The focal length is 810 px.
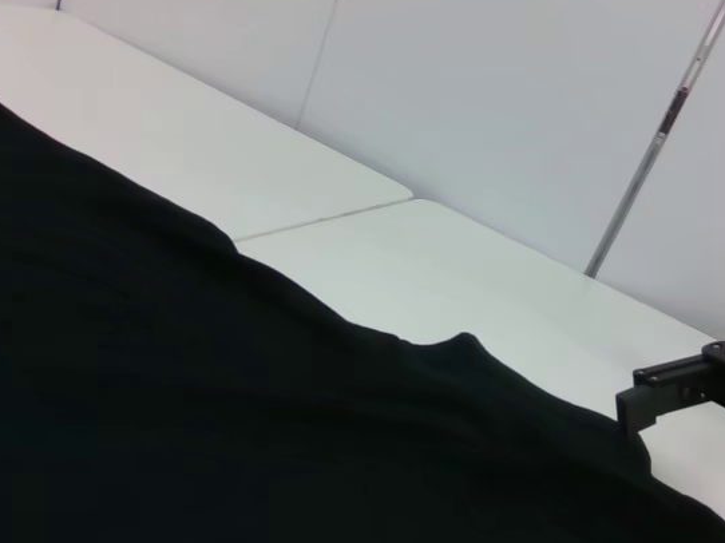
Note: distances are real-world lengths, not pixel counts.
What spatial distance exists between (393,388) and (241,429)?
0.370ft

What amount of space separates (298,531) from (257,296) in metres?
0.210

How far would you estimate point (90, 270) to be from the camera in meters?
0.480

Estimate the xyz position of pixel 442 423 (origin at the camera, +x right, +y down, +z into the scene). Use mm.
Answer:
(45, 86, 458)

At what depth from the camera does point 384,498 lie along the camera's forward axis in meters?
0.386

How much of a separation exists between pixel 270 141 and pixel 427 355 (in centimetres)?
44.2

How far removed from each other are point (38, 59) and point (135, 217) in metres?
0.384

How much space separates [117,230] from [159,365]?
0.505ft

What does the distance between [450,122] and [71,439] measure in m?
0.643

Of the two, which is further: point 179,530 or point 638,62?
point 638,62

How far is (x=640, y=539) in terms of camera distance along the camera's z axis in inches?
16.77

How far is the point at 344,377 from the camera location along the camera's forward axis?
46.9 cm

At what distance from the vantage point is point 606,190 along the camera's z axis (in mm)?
843

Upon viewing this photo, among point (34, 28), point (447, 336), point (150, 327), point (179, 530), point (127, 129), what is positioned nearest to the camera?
point (179, 530)

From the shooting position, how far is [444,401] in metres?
0.481

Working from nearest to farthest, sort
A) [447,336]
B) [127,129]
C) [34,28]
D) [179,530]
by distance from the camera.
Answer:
[179,530] → [447,336] → [127,129] → [34,28]

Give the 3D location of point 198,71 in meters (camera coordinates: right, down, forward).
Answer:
(-0.207, -0.253, 1.035)

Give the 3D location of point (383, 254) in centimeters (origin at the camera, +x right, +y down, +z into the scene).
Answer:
(1.8, -1.4, 70.2)

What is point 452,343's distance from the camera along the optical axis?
56.5 cm

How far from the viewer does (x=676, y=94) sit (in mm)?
795

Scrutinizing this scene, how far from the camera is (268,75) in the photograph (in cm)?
99.3

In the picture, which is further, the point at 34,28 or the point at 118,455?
the point at 34,28
